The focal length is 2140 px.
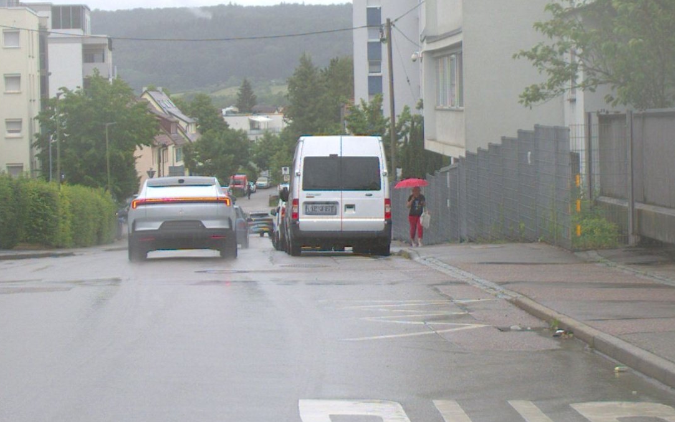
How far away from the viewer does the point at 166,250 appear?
1481 inches

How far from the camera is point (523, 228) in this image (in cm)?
4399

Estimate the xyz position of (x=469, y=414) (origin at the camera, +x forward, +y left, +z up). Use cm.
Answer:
(1258, -77, -119)

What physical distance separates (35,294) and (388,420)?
1401 centimetres

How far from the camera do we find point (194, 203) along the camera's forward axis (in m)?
37.4

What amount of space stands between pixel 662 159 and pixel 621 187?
4.00 m

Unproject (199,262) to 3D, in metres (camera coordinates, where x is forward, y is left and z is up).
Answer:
(37.37, 2.42, -0.89)

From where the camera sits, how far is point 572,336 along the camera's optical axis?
738 inches

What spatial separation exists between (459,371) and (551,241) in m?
24.5

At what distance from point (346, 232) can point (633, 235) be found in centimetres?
666

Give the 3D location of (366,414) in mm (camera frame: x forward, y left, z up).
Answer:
(12520, -171, -1181)

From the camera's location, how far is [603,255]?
34.9m

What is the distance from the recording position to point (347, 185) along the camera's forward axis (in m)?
40.7

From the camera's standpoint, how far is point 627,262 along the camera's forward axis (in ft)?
110

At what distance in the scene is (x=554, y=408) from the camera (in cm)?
1308

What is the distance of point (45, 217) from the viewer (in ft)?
222

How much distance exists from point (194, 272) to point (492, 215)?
14706mm
